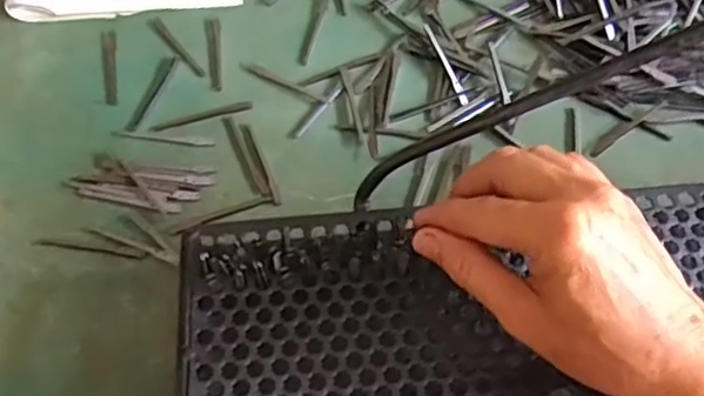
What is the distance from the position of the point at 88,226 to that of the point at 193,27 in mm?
171

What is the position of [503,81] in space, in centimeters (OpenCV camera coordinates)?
(10.7, -8.2, 49.1)

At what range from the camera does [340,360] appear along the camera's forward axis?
13.02 inches

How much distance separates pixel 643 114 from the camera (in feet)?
1.565

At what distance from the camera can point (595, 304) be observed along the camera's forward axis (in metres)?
0.260

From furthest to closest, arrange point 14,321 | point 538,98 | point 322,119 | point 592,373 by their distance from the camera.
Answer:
point 322,119, point 14,321, point 538,98, point 592,373

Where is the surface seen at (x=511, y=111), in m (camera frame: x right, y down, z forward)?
(0.072, -0.039, 0.315)

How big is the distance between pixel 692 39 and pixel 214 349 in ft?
0.814

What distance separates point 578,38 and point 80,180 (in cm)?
35.8

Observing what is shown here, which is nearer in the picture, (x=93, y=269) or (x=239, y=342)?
(x=239, y=342)

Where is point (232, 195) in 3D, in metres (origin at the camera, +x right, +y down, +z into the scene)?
(-0.078, -0.002, 0.452)

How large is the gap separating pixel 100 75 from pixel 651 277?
393 mm

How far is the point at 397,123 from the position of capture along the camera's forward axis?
0.478m

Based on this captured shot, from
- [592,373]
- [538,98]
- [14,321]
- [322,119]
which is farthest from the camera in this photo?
[322,119]

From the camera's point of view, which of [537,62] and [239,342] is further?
[537,62]

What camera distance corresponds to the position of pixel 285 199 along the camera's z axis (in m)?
0.451

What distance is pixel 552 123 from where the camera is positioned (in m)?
0.474

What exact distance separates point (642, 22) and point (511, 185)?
281 millimetres

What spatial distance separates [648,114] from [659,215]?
131 mm

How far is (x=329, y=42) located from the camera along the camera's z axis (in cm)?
51.2

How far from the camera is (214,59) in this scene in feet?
1.661

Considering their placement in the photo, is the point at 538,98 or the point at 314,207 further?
the point at 314,207

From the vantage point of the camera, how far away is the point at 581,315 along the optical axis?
26.2 centimetres
